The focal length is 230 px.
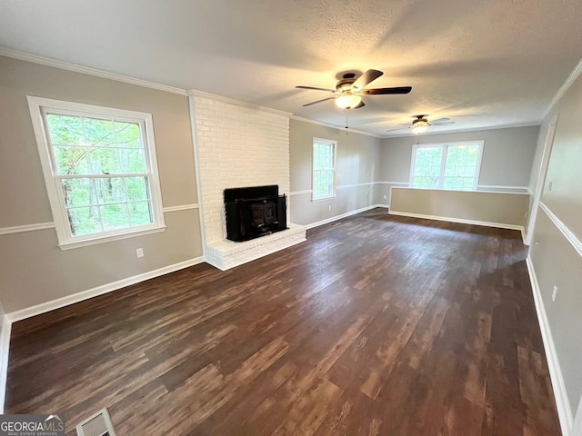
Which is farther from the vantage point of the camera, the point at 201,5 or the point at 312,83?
the point at 312,83

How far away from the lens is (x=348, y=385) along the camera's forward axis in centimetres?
164

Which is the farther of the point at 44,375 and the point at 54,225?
the point at 54,225

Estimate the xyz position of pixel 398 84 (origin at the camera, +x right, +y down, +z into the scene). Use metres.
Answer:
(1.35, -1.68, 2.94)

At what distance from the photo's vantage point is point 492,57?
7.22 ft

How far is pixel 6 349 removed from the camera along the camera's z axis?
76.9 inches

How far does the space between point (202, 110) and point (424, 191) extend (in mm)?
6135

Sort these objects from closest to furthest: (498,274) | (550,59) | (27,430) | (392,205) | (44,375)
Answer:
(27,430), (44,375), (550,59), (498,274), (392,205)

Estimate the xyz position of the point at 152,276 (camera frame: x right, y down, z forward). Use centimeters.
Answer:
(-192, 81, 325)

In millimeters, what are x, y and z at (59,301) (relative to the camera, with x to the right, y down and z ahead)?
(-2533, 911, 2568)

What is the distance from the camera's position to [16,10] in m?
1.56

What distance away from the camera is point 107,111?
266 centimetres

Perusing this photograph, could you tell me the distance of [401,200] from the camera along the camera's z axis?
7121 mm

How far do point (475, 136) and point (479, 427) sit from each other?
7.59 meters

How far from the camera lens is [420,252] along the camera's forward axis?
13.7ft

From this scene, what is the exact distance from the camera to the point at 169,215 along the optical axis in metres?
3.34

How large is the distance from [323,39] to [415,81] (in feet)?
5.16

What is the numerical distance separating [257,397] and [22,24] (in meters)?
3.14

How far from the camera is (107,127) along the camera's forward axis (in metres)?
2.73

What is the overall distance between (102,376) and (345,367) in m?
1.81

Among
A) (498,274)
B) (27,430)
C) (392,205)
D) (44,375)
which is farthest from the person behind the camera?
(392,205)

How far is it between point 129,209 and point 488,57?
4.25 meters

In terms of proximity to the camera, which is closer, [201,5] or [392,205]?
[201,5]
